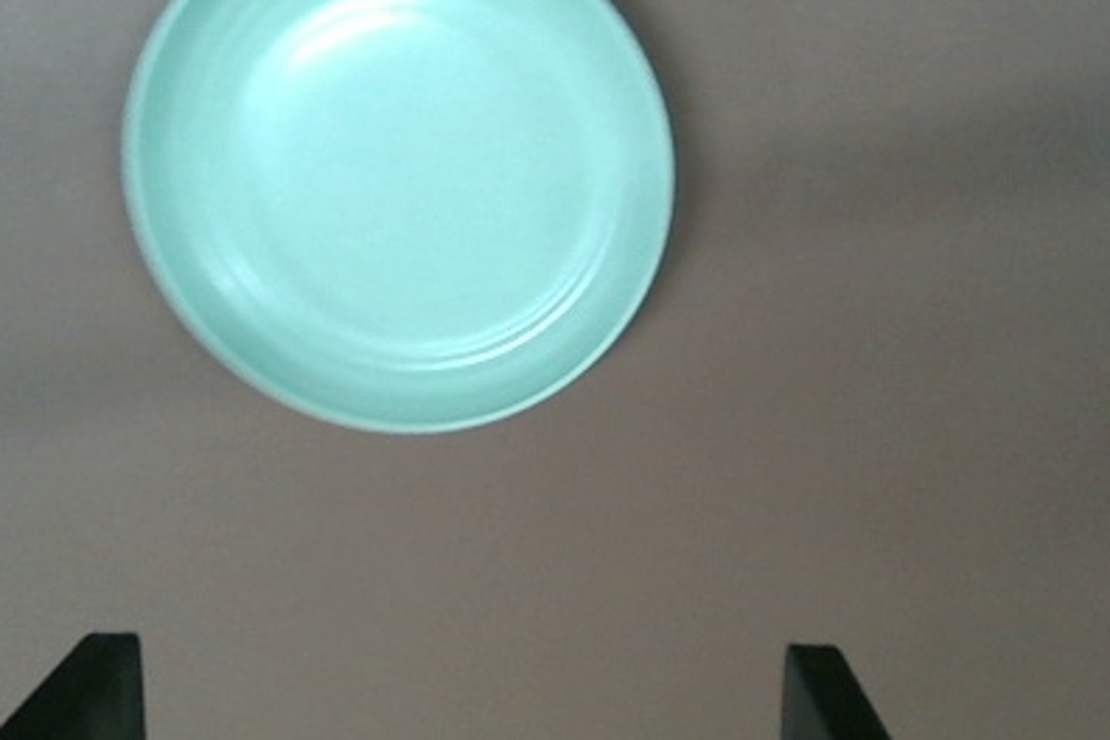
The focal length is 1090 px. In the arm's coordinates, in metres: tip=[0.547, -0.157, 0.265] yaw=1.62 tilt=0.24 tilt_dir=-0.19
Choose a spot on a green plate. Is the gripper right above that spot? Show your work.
Green plate: at (399, 163)
Going straight down, the gripper lands at: (545, 225)
Gap right in the picture ≈ -0.056 m
Gap up in the picture ≈ 0.025 m
Picture right, in the arm's axes = (cos(yaw), sin(yaw)) = (cos(1.62), sin(1.62)) = (-0.049, 0.999)
Picture up, in the arm's axes = (-sin(yaw), cos(yaw)) = (-0.999, -0.049)
Move = gap right × picture right + gap up × picture up = -0.056 × (-0.049, 0.999) + 0.025 × (-0.999, -0.049) = (-0.022, -0.057) m
Goal = tip + move = (0.547, -0.157) + (-0.022, -0.057) = (0.525, -0.214) m
Length of the move = √((-0.022)² + (-0.057)²) = 0.061 m
Lined up (within 0.02 m)? 0.061 ≥ 0.02, so no
